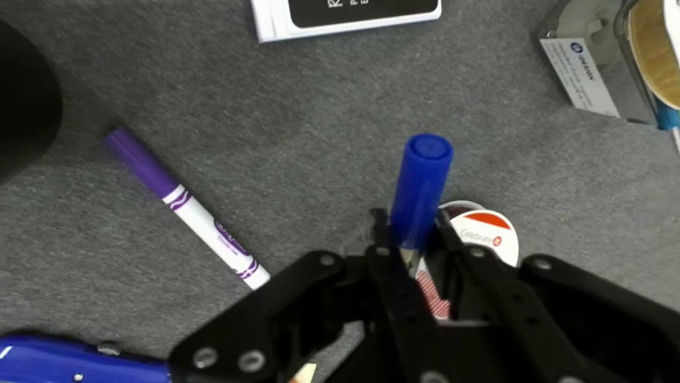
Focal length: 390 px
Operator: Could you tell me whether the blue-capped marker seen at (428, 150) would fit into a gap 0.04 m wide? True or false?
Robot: true
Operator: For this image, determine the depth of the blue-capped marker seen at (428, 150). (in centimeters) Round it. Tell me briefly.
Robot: The blue-capped marker seen at (428, 150) sits 13 cm from the camera.
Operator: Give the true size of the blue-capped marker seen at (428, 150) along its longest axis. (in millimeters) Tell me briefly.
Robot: The overall length of the blue-capped marker seen at (428, 150) works out to 47 mm.
